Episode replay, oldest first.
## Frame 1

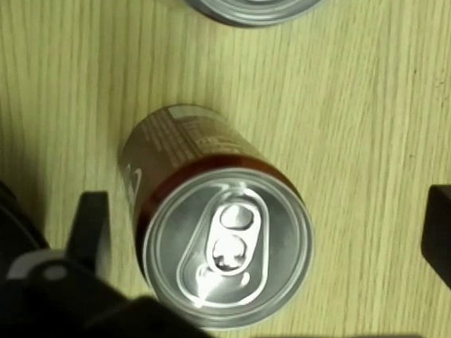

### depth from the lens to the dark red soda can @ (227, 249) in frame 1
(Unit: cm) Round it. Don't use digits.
Eighteen centimetres.

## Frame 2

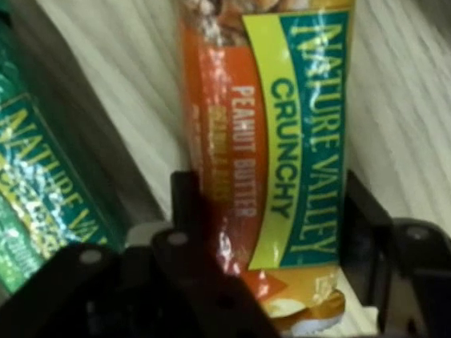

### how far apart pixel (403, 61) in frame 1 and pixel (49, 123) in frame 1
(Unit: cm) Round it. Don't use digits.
Seventeen centimetres.

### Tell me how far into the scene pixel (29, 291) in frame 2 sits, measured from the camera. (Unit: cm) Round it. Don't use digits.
Ten centimetres.

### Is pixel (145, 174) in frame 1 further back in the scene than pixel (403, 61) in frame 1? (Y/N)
N.

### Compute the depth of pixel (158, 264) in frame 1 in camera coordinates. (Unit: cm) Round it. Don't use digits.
Eighteen centimetres.

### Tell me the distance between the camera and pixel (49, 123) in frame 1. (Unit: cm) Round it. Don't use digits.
Twenty-six centimetres.

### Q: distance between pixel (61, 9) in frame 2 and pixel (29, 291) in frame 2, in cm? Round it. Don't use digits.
Nine centimetres.

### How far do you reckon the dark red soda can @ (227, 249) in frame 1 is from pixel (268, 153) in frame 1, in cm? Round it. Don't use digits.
Eleven centimetres.

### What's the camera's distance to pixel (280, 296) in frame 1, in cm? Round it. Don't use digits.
Nineteen centimetres.

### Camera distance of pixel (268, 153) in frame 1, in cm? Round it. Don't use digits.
Twenty-nine centimetres.

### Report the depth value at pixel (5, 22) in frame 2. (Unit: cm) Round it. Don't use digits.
Fifteen centimetres.

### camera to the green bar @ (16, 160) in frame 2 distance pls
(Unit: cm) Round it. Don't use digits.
Fifteen centimetres.

